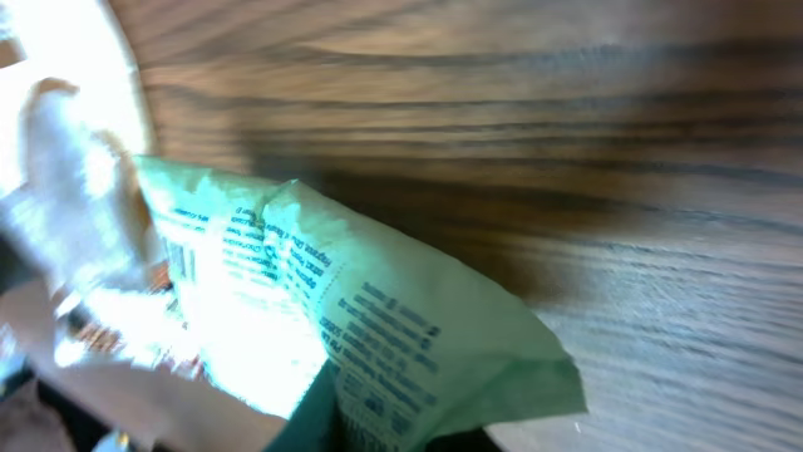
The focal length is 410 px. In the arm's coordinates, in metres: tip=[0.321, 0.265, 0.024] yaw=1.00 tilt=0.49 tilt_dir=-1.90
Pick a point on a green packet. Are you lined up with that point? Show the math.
Green packet: at (492, 371)
Going straight down, the gripper lands at: (452, 286)
Error right in the image ≈ 0.023 m
Error up in the image ≈ 0.025 m, ignoring height (the point only appears below the landing spot because of the viewpoint)
Image right, in the arm's axes = (cos(yaw), sin(yaw)) = (cos(1.00), sin(1.00)) = (0.540, 0.841)
Image up, in the arm's axes = (-sin(yaw), cos(yaw)) = (-0.841, 0.540)
Move = error right · image right + error up · image up = 0.023 · (0.540, 0.841) + 0.025 · (-0.841, 0.540) = (-0.009, 0.033) m
Target = tip + move = (0.321, 0.265) + (-0.009, 0.033) = (0.312, 0.298) m
Distance to move = √((-0.009)² + 0.033²) = 0.034 m
Lined up (within 0.02 m)? 0.034 ≥ 0.02, so no
